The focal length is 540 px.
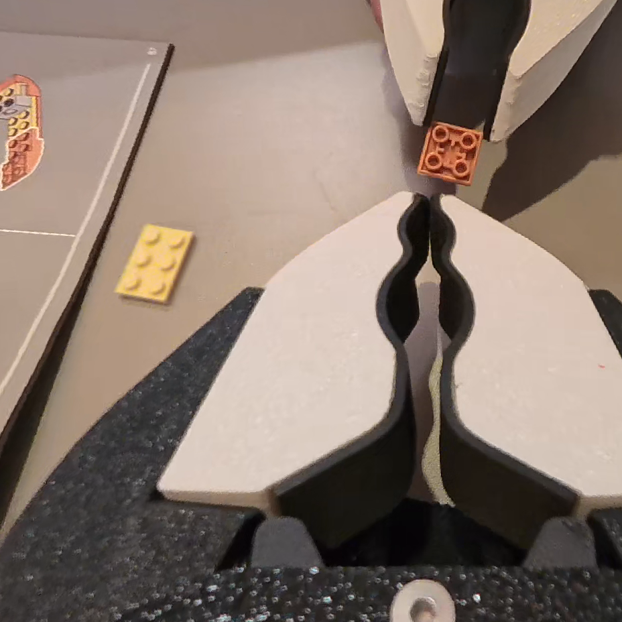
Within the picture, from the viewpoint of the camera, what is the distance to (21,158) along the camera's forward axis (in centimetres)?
20.9

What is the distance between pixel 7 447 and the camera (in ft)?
0.58

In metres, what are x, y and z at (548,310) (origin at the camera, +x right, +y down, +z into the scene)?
(0.040, 0.000, 0.084)

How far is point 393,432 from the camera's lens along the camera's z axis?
0.235ft

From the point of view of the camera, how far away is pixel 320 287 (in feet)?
0.32

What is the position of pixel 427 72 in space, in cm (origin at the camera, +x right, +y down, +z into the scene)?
(3.2, -6.4, 13.4)

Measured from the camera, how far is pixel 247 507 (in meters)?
0.07

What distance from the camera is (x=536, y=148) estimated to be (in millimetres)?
178

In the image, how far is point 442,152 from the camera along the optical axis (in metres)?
0.15

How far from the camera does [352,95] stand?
0.20 meters

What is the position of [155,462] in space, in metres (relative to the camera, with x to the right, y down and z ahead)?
(-0.017, 0.018, 0.074)

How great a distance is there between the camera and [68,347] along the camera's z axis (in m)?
0.18
